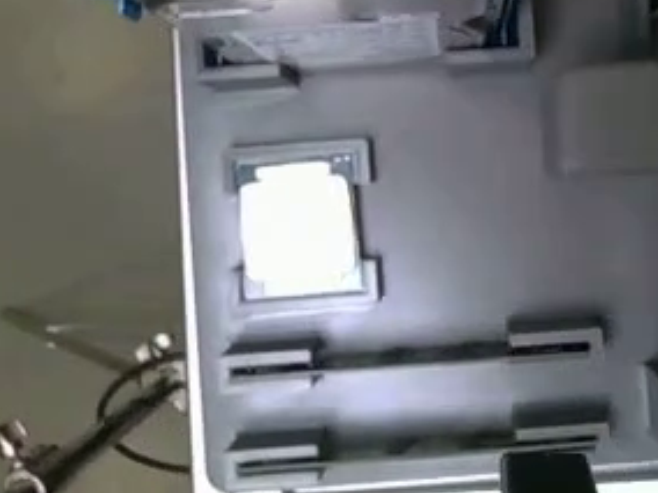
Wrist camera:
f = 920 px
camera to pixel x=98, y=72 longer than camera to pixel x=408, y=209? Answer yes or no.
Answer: yes
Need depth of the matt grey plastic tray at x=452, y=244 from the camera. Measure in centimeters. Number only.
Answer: 36.7
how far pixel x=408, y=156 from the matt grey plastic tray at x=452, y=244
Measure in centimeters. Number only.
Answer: 4.0
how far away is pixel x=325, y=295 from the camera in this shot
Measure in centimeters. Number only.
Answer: 36.6
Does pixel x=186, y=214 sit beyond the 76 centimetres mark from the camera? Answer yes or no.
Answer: no
